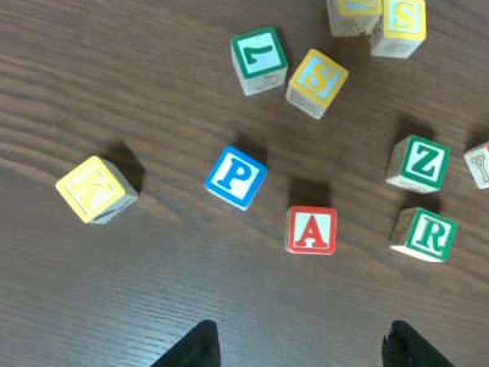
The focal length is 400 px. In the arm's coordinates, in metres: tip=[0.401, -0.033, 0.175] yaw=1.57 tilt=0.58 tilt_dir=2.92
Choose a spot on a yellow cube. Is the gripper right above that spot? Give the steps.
Yellow cube: at (318, 77)
Spot straight below the gripper: (260, 280)
Gap right in the image ≈ 0.034 m
Gap up in the image ≈ 0.133 m
Image right, in the arm's axes = (cos(yaw), sin(yaw)) = (cos(1.57), sin(1.57)) = (0.001, 1.000)
Image up, in the arm's axes = (-sin(yaw), cos(yaw)) = (-1.000, 0.001)
Move = gap right * image right + gap up * image up = 0.034 * (0.001, 1.000) + 0.133 * (-1.000, 0.001) = (-0.133, 0.034) m
New position = tip + move = (0.401, -0.033) + (-0.133, 0.034) = (0.268, 0.001) m
Length of the move = sqrt((-0.133)^2 + 0.034^2) = 0.137 m
Lined up (within 0.02 m)? 0.137 >= 0.02, so no
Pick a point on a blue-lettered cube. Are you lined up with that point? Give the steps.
Blue-lettered cube: at (238, 173)
Spot straight below the gripper: (260, 280)
Gap right in the image ≈ -0.016 m
Gap up in the image ≈ 0.068 m
Image right, in the arm's axes = (cos(yaw), sin(yaw)) = (cos(1.57), sin(1.57)) = (0.001, 1.000)
Image up, in the arm's axes = (-sin(yaw), cos(yaw)) = (-1.000, 0.001)
Move = gap right * image right + gap up * image up = -0.016 * (0.001, 1.000) + 0.068 * (-1.000, 0.001) = (-0.068, -0.016) m
New position = tip + move = (0.401, -0.033) + (-0.068, -0.016) = (0.333, -0.049) m
Length of the move = sqrt((-0.068)^2 + (-0.016)^2) = 0.070 m
Lined up (within 0.02 m)? 0.070 >= 0.02, so no
